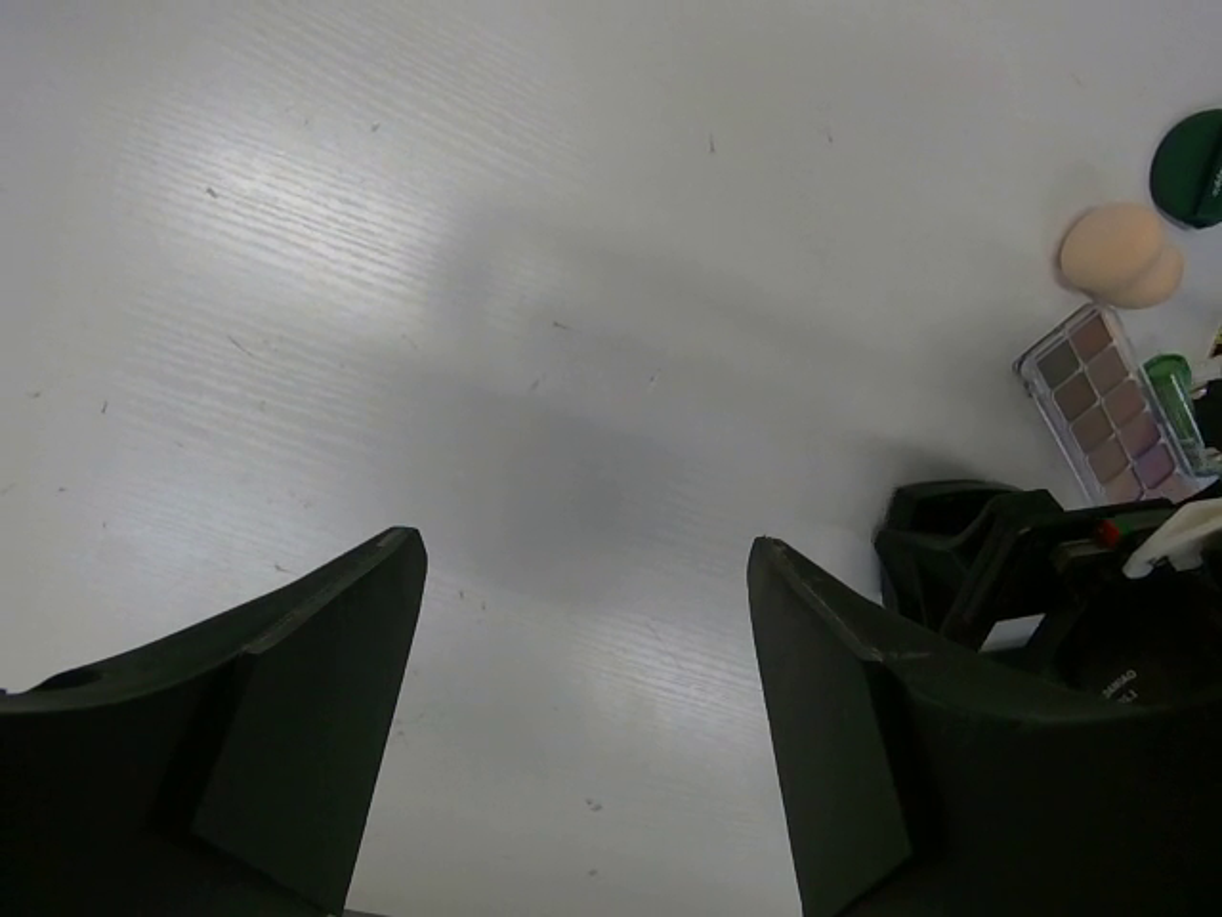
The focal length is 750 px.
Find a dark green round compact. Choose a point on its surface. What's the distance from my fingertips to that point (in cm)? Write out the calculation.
Where the fingertips would meet: pixel (580, 549), depth: about 14.9 cm
Dark green round compact: pixel (1186, 172), depth: about 34.5 cm
Forward = object depth - fingertip depth = 34.5 - 14.9 = 19.6 cm
Right of the fingertips: about 27.4 cm
Down from the fingertips: about -15.3 cm
Total distance = sqrt(forward^2 + right^2 + down^2) = sqrt(19.6^2 + 27.4^2 + (-15.3)^2) = 37.0 cm
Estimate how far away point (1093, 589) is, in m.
0.232
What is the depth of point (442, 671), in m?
0.339
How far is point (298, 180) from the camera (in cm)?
28.1
